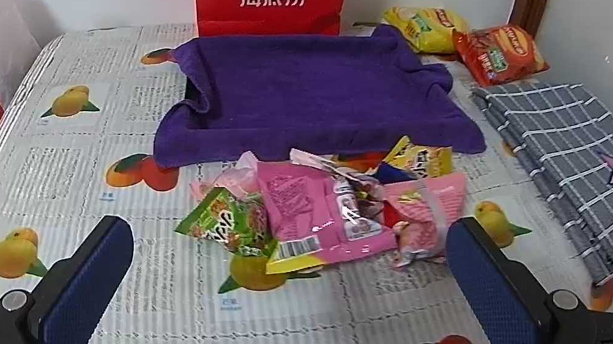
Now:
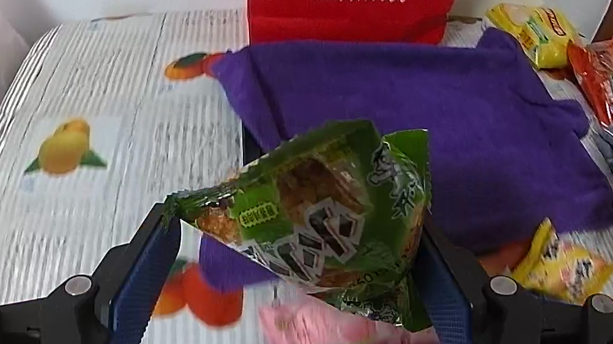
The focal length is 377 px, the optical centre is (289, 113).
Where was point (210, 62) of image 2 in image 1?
[172, 53]
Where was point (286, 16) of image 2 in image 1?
[221, 20]
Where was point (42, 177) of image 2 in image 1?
[54, 118]
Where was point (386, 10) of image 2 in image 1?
[290, 12]
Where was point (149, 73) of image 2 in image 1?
[130, 60]
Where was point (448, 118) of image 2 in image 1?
[335, 81]
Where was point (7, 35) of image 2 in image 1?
[26, 37]
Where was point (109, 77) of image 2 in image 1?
[102, 63]
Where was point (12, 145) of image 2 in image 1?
[32, 103]
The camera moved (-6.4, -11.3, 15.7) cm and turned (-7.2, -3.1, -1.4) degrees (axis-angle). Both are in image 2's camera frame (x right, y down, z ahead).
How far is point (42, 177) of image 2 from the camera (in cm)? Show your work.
Match in image 1: (54, 118)
Lens distortion: too large to triangulate
Depth ≈ 28.1 cm
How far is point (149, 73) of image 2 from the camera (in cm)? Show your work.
Match in image 1: (130, 60)
Lens distortion: too large to triangulate
Depth ≈ 38.3 cm
